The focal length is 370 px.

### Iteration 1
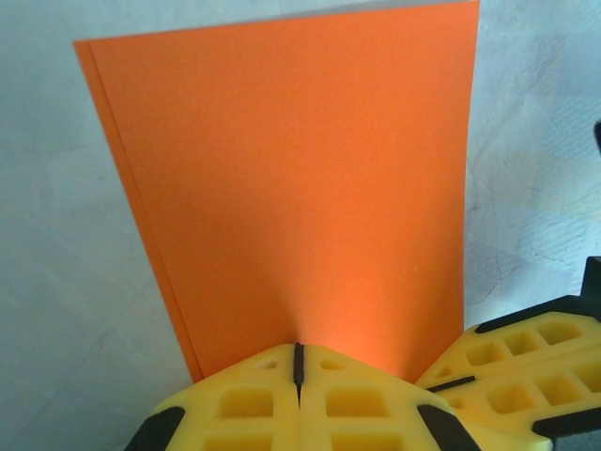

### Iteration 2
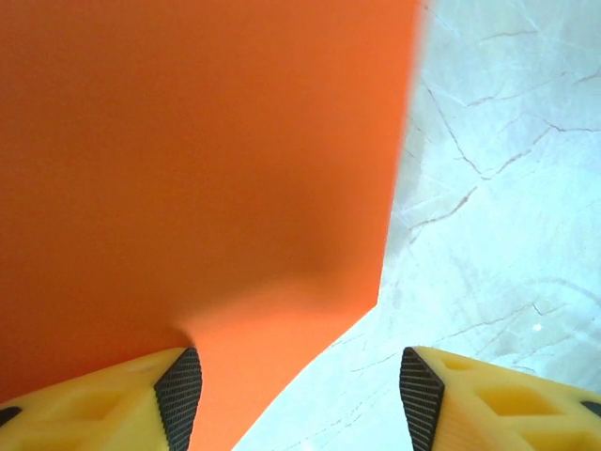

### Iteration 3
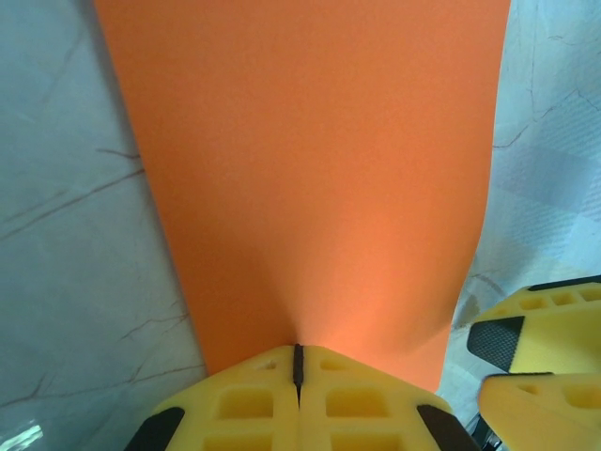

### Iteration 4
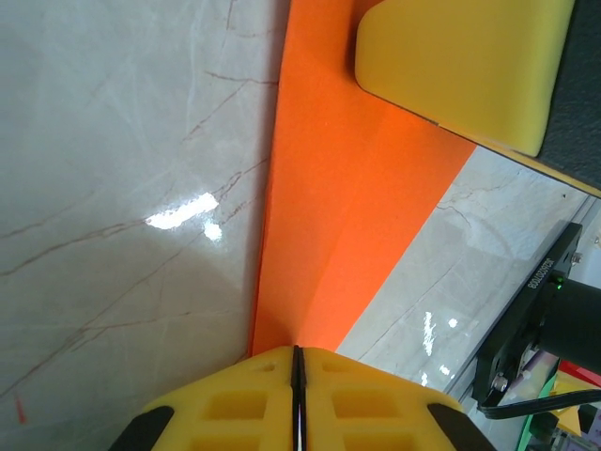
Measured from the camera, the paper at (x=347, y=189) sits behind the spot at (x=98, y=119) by 4.1 cm.
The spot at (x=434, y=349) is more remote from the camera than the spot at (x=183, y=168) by 11.7 cm.
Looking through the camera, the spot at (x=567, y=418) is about 71.4 cm away.
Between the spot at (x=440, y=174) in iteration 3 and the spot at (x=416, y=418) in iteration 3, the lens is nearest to the spot at (x=416, y=418) in iteration 3.
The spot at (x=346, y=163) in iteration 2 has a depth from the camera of 9.3 cm.
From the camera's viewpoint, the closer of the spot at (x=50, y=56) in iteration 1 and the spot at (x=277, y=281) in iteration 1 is the spot at (x=50, y=56) in iteration 1.
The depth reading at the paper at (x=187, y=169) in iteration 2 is 7.5 cm.
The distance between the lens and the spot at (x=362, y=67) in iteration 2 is 8.6 cm.
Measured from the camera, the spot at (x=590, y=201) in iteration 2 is 16.4 cm away.
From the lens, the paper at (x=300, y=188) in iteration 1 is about 8.0 cm away.
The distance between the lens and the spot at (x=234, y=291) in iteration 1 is 7.7 cm.
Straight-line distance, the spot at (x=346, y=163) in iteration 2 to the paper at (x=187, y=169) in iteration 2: 4.0 cm.
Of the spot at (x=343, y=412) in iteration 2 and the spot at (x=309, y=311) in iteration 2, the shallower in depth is the spot at (x=309, y=311) in iteration 2.
